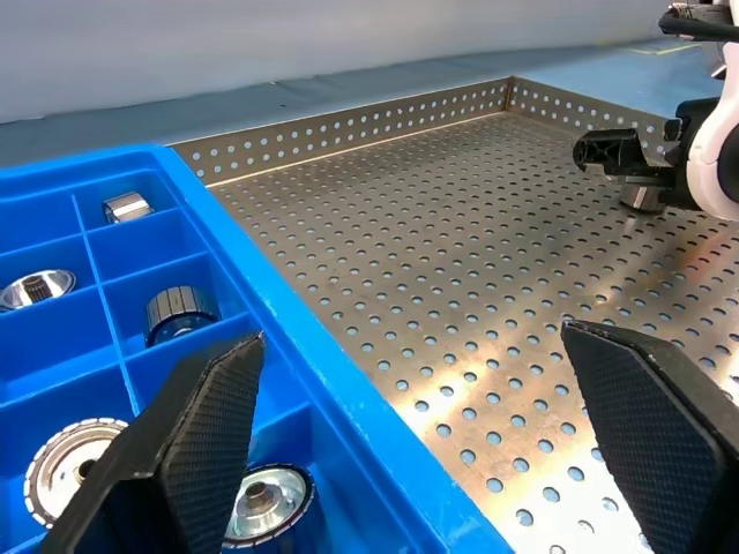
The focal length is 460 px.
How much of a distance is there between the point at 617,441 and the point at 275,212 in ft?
0.981

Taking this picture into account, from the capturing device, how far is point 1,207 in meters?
0.251

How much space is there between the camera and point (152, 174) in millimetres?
290

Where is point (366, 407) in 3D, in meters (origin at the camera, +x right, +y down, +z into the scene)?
(-0.001, 0.037, 0.131)

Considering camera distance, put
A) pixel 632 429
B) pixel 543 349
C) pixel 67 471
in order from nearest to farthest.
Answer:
pixel 632 429 → pixel 67 471 → pixel 543 349

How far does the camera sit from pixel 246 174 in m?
0.398

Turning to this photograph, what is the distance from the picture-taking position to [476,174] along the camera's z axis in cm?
40.4

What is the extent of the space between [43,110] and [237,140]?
0.930 ft

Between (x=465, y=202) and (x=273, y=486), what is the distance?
0.275 metres

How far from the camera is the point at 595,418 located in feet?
0.306

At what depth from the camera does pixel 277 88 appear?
0.586m

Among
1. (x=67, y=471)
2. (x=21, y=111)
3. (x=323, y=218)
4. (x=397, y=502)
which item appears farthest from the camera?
(x=21, y=111)

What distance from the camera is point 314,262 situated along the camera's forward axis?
297 mm

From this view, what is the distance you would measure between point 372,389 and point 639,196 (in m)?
0.315

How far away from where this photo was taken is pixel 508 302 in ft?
0.871

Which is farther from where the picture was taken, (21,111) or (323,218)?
(21,111)

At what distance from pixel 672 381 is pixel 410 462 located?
6.8cm

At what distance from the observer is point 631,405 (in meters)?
0.079

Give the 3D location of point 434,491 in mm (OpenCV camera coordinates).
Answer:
(16, 52, 112)

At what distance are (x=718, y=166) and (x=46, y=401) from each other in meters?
0.321

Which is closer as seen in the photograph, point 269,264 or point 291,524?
point 291,524

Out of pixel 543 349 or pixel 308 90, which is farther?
pixel 308 90

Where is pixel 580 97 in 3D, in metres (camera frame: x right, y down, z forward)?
(0.215, -0.189, 0.467)
